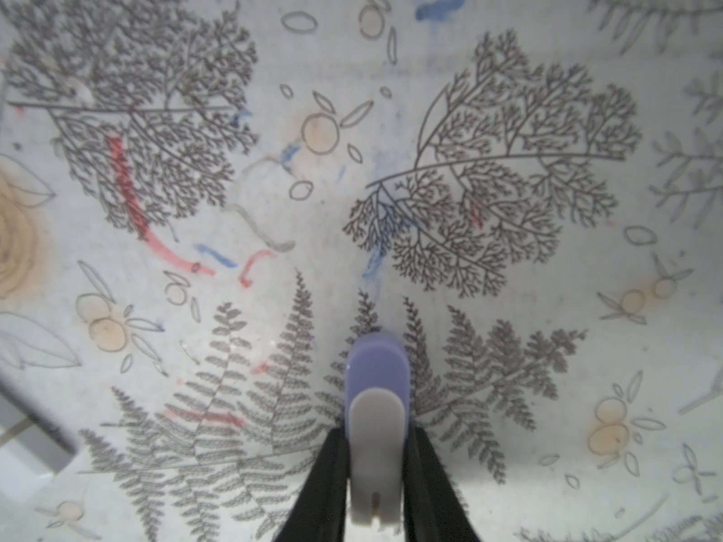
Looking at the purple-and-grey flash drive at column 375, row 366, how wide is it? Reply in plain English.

About 17 millimetres across.

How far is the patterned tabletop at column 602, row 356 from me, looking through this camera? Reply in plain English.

The patterned tabletop at column 602, row 356 sits about 90 millimetres away.

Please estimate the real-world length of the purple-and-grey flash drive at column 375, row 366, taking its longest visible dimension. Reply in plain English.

Best guess, 50 millimetres.

